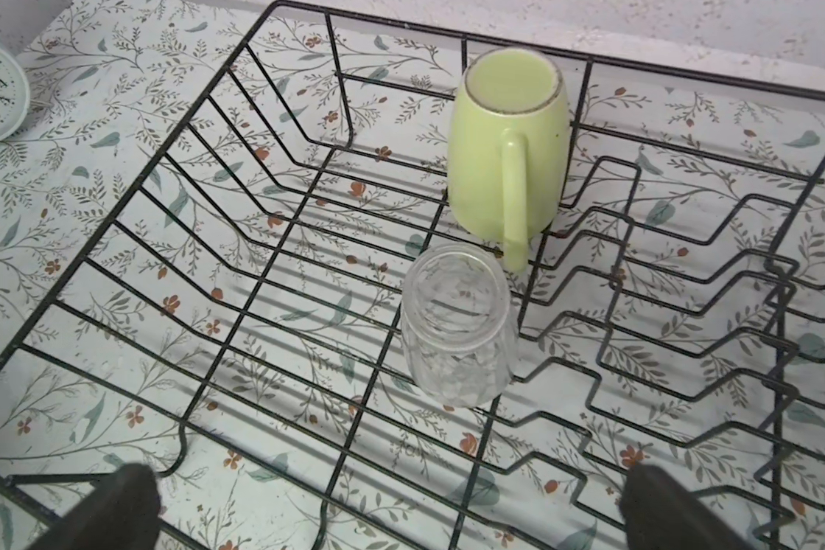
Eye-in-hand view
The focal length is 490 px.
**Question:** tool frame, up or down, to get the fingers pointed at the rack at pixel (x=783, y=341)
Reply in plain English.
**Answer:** In the gripper frame, pointing straight at the rack at pixel (x=783, y=341) requires the gripper to move down.

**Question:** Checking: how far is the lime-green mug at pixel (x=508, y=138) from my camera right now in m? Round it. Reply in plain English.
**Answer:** The camera is separated from the lime-green mug at pixel (x=508, y=138) by 0.28m.

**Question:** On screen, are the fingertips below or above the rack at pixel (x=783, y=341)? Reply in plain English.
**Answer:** In the 2D image, the fingertips are below the rack at pixel (x=783, y=341).

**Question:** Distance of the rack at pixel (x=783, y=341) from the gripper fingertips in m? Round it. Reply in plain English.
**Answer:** Measured at the fingertips, my distance to the rack at pixel (x=783, y=341) is 0.34m.

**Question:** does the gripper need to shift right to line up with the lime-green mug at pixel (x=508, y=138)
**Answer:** Yes.

